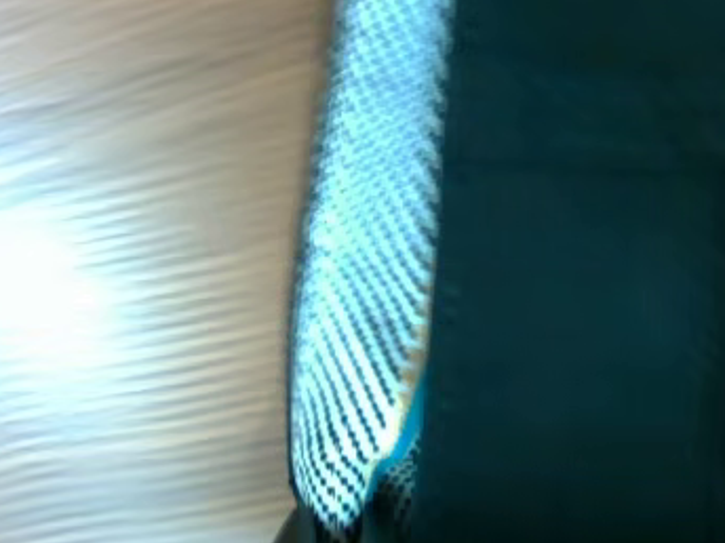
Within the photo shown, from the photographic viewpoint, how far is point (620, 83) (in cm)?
9.3

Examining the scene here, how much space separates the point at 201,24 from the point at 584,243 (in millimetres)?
63

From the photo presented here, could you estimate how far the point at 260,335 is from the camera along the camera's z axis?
10.3 centimetres

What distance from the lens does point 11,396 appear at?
0.105 meters

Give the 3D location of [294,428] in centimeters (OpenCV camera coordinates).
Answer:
(-1.0, 2.3, 9.7)

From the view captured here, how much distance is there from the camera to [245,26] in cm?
9.9

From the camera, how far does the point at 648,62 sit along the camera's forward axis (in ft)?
0.305

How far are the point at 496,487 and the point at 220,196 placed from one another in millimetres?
58

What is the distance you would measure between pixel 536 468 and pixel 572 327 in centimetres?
2.0

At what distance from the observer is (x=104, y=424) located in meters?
0.105

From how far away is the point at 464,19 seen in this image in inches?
3.65

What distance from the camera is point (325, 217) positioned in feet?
0.312

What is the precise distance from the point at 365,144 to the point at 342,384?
33mm

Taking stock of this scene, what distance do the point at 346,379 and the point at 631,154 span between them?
0.049 meters

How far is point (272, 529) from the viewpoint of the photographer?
0.105m

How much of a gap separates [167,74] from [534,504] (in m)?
0.081

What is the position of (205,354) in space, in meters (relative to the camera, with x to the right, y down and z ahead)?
(-0.024, 0.013, 0.103)

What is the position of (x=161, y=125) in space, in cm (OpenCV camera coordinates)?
(-3.0, -2.2, 10.1)
